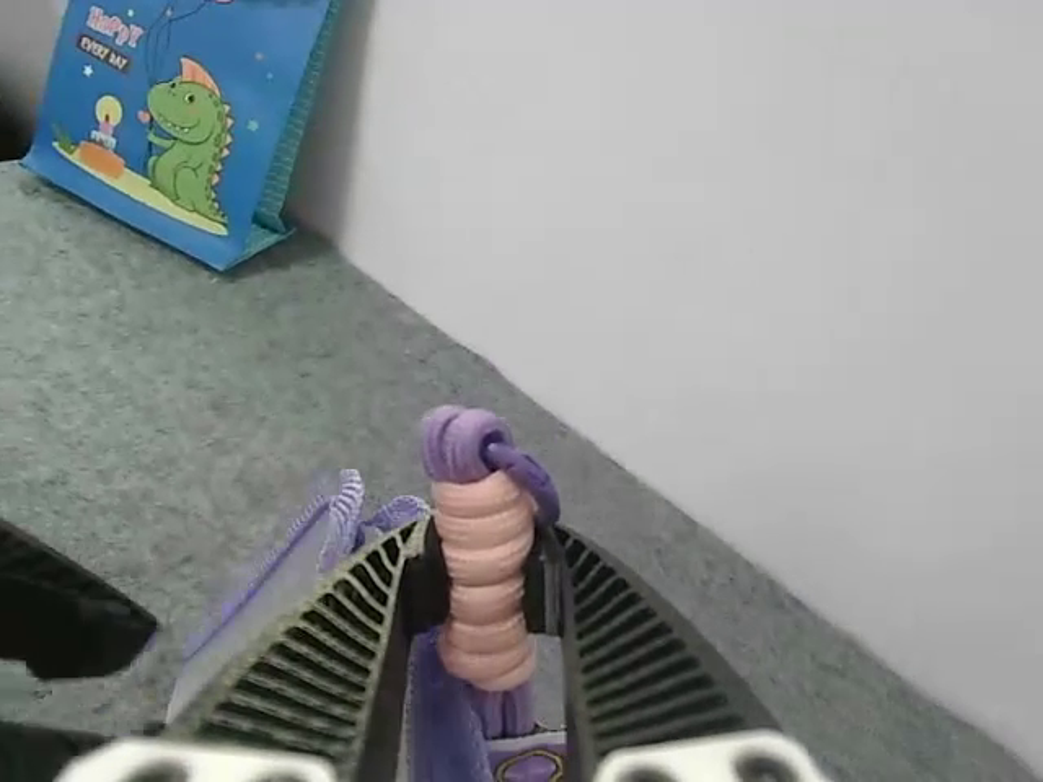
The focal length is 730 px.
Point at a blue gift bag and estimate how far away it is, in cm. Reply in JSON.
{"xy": [175, 109], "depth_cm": 53.2}
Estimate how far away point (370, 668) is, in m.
0.095
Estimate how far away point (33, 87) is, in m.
0.769
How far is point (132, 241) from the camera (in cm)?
53.6
